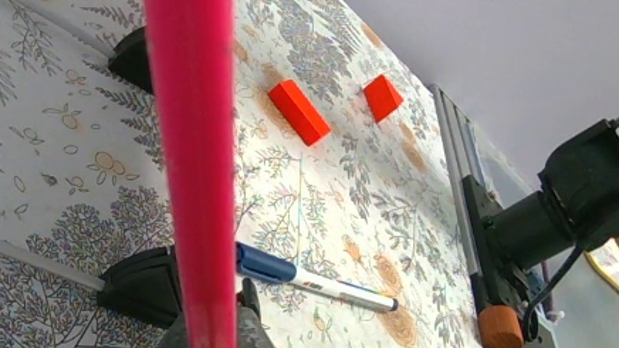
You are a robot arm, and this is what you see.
Horizontal alignment with the marker at (259, 266) requires moving which way, left or right?
Options: right | left
right
How much further along its pointing direction must the tool tip go to reach the level of the marker at (259, 266)?
Options: 0.053 m | 0.475 m | 0.111 m | 0.229 m
0.111 m
